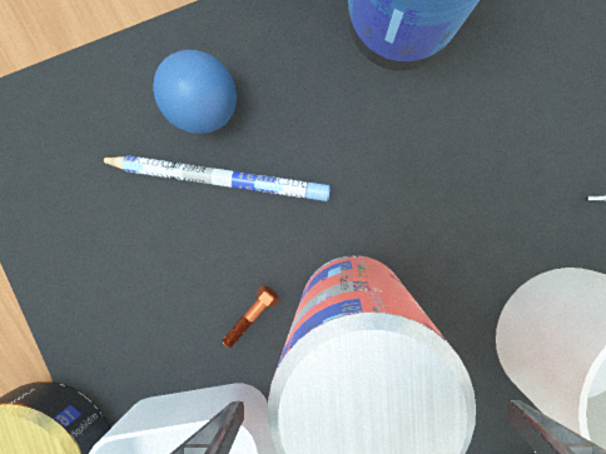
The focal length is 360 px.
the spot at (351, 79) z-depth: 0.219 metres
the can at (368, 390) distance from lens: 0.108 metres
depth to the pen at (220, 176): 0.221 metres
the bolt at (252, 314) range from camera: 0.225 metres
the ball at (194, 91) z-depth: 0.187 metres
